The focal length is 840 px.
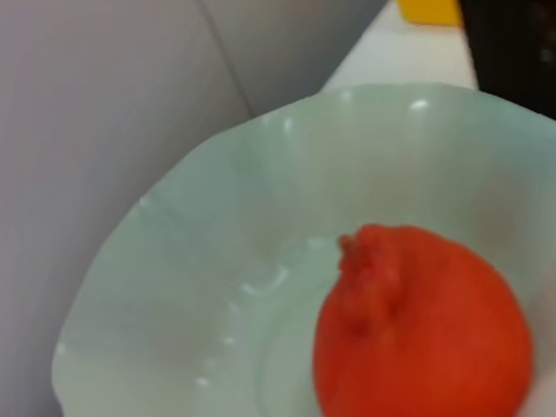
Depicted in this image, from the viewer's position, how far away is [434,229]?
14.40 inches

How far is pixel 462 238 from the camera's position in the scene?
1.169ft

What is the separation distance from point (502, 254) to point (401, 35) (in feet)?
0.607

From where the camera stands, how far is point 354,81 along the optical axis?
47.0 centimetres

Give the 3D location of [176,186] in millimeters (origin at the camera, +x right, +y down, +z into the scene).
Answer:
(-44, -10, 370)

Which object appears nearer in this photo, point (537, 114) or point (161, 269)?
point (537, 114)

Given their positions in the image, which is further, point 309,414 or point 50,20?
point 50,20

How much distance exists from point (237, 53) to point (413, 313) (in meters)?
0.257

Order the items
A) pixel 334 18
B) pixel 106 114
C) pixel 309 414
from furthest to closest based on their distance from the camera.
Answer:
pixel 334 18 > pixel 106 114 > pixel 309 414

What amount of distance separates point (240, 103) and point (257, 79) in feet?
0.066

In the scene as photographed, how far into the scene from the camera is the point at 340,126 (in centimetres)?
37.6

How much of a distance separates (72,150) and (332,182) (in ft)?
0.416

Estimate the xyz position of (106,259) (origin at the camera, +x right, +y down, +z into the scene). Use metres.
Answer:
(-0.070, 0.021, 0.351)

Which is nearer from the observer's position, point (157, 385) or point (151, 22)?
point (157, 385)

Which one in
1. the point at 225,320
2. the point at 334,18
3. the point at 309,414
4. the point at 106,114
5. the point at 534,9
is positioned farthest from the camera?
the point at 334,18

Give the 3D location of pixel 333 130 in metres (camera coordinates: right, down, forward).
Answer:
(0.025, -0.035, 0.376)

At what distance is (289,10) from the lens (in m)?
0.526

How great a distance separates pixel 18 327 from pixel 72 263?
39 mm

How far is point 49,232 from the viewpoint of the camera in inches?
16.07

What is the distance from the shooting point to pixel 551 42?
308 millimetres

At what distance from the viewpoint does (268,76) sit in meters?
0.520

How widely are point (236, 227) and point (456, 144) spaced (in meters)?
0.104

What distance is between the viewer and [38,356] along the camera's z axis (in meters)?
0.416
